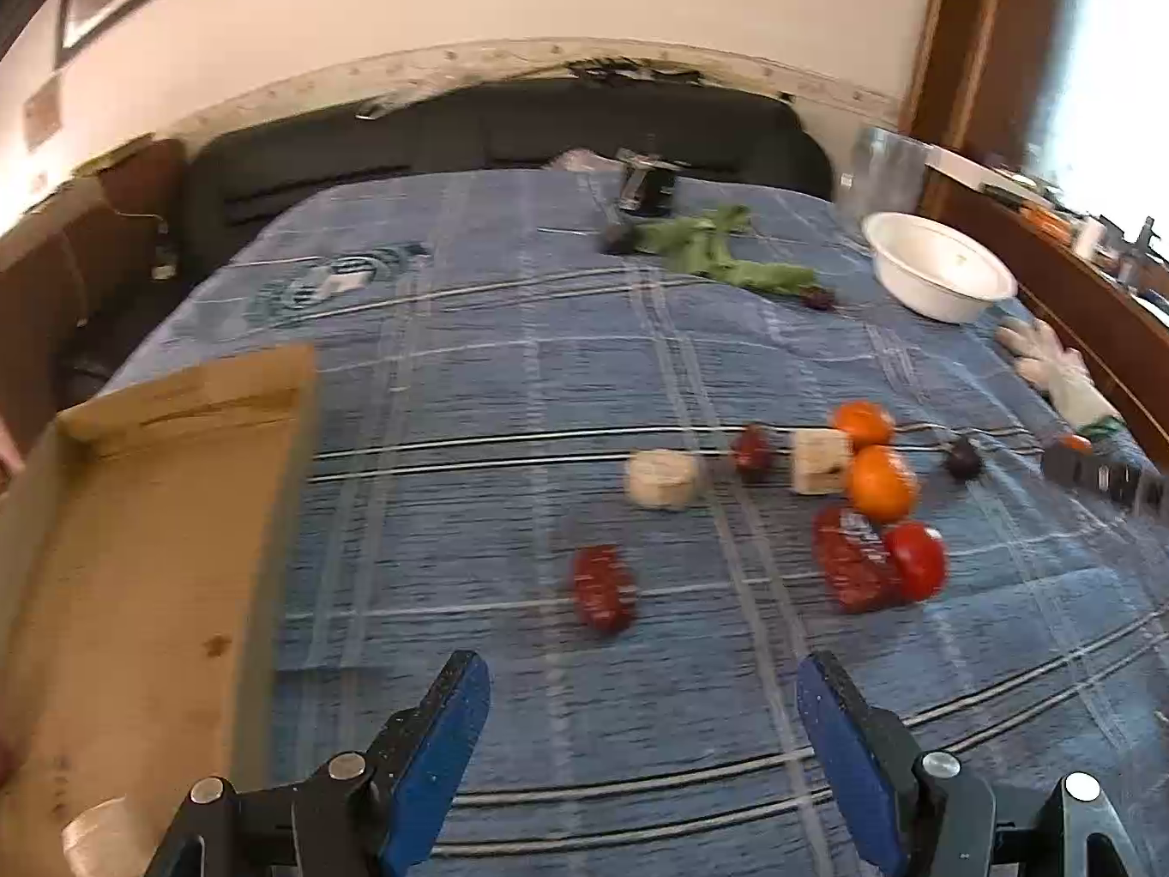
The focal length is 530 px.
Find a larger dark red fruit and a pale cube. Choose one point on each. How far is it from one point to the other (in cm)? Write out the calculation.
Larger dark red fruit: at (853, 559), depth ≈ 17.9 cm
Pale cube: at (819, 460), depth ≈ 21.0 cm
Offset across the image ≈ 3.9 cm
Depth offset = 21.0 − 17.9 = 3.1 cm
Distance = √(offset across the image² + depth offset²) = √(3.9² + 3.1²) = 5.0 cm
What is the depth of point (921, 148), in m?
0.391
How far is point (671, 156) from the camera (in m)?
1.059
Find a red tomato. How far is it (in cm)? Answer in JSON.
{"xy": [918, 559], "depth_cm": 18.1}
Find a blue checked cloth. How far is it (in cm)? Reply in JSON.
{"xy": [647, 799], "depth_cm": 13.8}
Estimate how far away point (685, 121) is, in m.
1.019
